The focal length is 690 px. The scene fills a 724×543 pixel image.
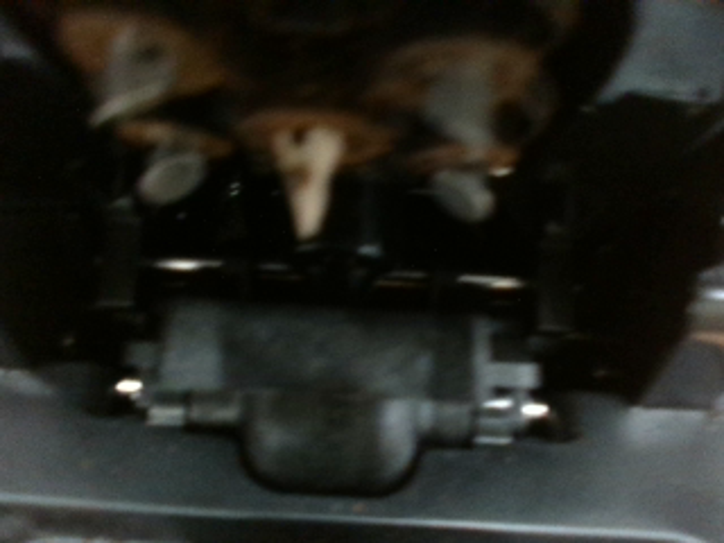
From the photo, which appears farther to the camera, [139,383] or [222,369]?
[139,383]

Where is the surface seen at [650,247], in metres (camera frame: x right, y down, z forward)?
(0.036, -0.003, 0.089)

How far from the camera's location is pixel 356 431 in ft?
0.28

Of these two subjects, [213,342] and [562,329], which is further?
[562,329]

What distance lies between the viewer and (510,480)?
9.0 centimetres

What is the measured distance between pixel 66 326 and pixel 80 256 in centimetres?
1.1

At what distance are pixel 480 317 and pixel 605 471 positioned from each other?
0.124ft

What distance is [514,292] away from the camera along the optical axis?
4.44 inches

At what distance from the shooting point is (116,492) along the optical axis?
87 millimetres

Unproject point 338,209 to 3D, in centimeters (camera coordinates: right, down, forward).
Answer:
(-0.5, -0.9, 9.5)

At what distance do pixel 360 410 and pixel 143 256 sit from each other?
0.04 m

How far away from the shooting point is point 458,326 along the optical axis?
6.7cm

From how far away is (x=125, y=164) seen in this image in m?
0.09

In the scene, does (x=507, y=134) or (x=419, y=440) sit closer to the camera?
(x=507, y=134)

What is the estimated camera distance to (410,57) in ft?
0.13

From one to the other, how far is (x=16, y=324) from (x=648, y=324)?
0.272 ft

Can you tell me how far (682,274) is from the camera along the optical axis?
0.273 feet

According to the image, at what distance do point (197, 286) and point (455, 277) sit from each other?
0.04m

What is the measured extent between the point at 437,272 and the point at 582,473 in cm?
3.8

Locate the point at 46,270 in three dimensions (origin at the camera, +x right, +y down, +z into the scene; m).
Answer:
(-0.045, 0.000, 0.096)

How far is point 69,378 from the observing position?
9.6 cm
